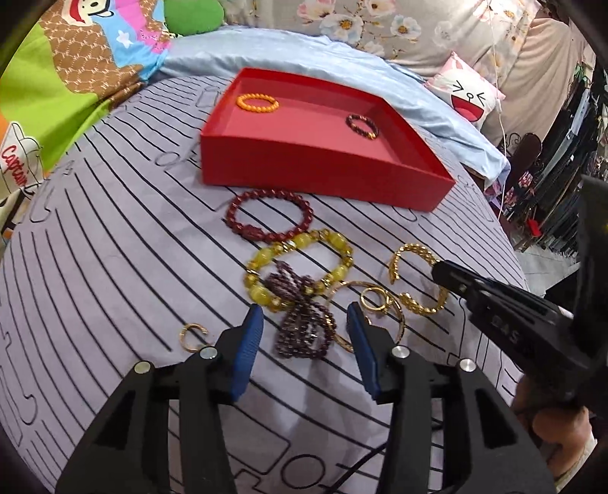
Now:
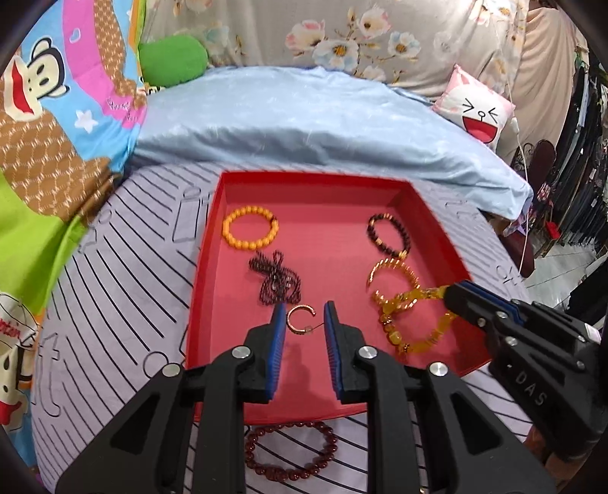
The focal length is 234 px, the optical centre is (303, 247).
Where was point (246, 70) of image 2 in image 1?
[258, 30]
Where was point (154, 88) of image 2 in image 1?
[173, 35]
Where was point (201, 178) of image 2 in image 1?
[220, 83]
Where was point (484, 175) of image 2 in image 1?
[459, 132]
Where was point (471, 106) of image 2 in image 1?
[461, 88]
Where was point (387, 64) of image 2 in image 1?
[388, 41]
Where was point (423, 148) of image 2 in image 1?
[404, 98]
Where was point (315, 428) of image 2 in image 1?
[296, 206]
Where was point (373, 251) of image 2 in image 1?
[350, 130]
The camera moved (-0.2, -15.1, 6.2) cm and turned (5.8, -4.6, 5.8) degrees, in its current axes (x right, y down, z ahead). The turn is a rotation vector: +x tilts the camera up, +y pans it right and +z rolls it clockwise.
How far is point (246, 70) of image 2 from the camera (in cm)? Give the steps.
Match in image 1: (258, 30)
Lens distortion: too large to triangulate
Estimated depth ≈ 79.6 cm
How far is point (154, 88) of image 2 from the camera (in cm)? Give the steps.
Match in image 1: (173, 35)
Lens distortion: too large to triangulate
Estimated depth ≈ 60.2 cm
